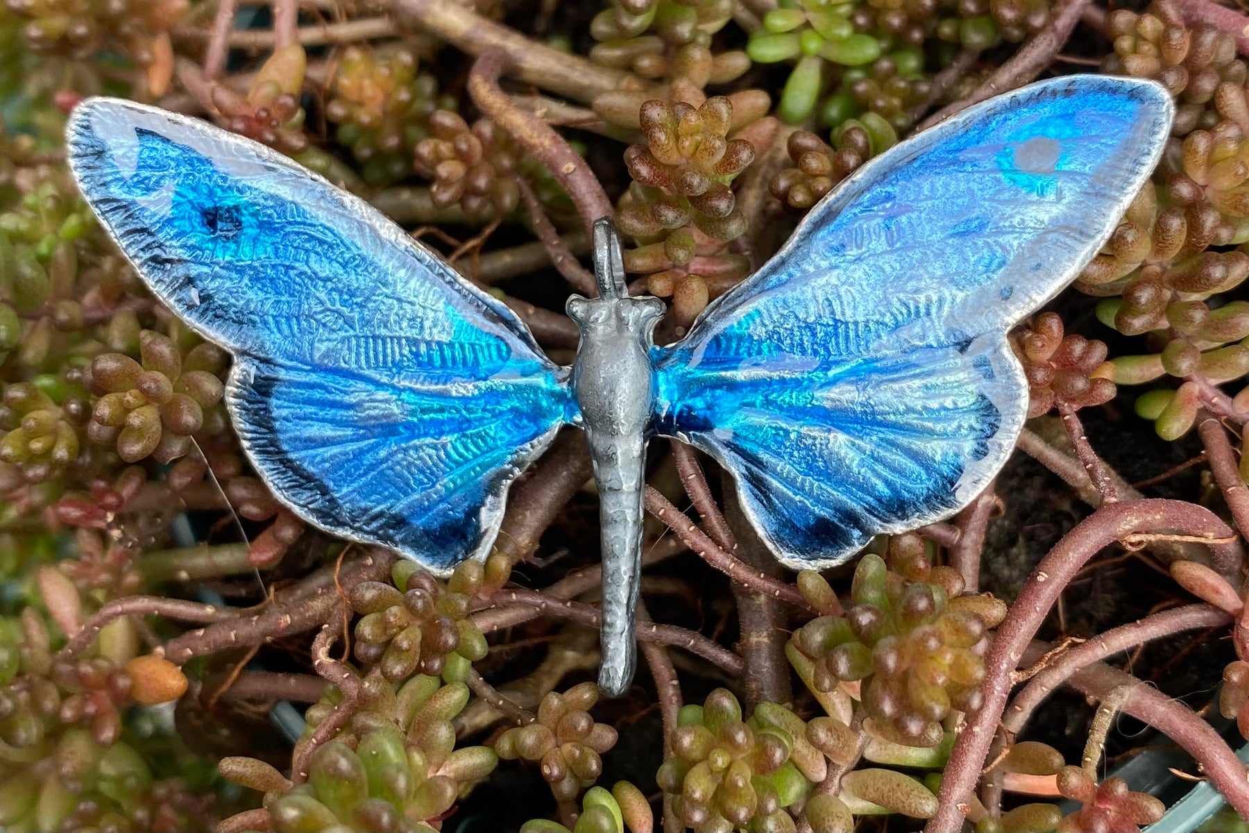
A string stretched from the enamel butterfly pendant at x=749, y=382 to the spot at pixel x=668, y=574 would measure 0.8 in.
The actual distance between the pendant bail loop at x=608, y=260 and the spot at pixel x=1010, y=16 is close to 1.2 in.
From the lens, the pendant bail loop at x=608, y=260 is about 3.0 in away.
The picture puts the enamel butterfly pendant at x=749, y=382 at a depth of 3.0 in.
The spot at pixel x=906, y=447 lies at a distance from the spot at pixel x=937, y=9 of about 1.2 in.
